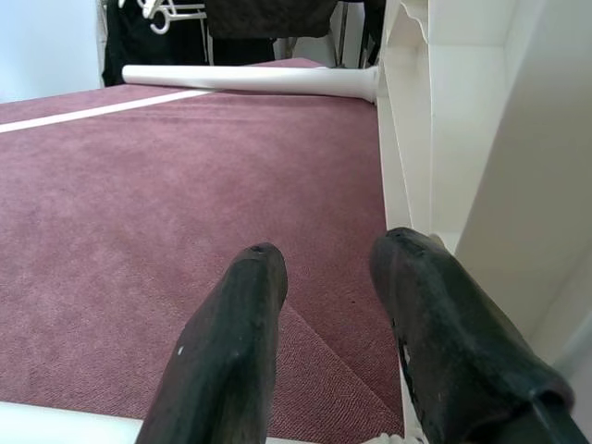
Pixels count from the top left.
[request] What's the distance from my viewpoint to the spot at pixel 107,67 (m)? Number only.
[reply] 0.873
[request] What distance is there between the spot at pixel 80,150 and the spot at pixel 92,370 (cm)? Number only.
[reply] 30.2
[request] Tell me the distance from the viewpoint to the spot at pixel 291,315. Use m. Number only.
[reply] 0.226
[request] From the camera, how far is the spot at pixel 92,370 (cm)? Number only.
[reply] 19.9
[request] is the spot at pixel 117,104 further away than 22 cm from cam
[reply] yes
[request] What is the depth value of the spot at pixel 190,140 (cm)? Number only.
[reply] 44.6
